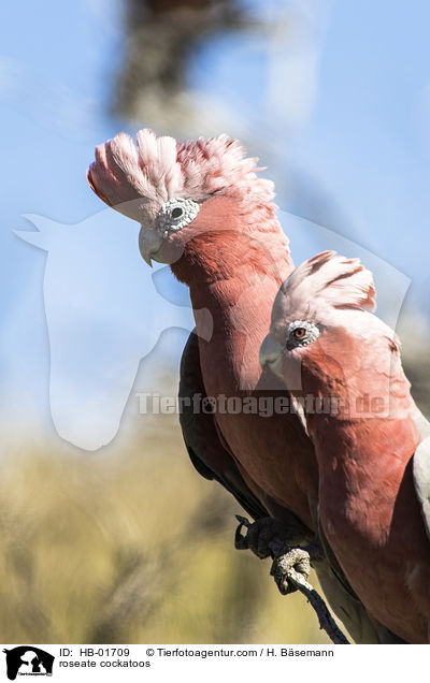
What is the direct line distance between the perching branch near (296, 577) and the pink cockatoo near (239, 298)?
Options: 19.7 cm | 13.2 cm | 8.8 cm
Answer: 13.2 cm
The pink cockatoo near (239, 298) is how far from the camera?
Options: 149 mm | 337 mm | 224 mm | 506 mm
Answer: 506 mm
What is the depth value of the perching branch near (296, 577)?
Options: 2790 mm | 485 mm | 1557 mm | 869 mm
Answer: 485 mm
